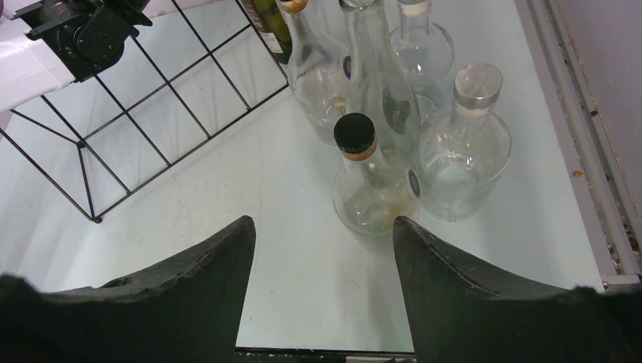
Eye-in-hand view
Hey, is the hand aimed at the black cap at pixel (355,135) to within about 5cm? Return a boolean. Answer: True
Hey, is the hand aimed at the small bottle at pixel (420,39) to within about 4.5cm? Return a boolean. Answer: False
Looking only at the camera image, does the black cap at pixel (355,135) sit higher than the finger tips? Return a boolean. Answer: True.
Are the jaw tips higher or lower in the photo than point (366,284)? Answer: In the photo, the jaw tips appear higher than point (366,284).
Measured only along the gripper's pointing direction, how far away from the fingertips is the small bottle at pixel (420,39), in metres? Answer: 0.249m or so.
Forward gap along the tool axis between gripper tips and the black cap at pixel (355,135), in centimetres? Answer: 8.3cm in the pointing direction.
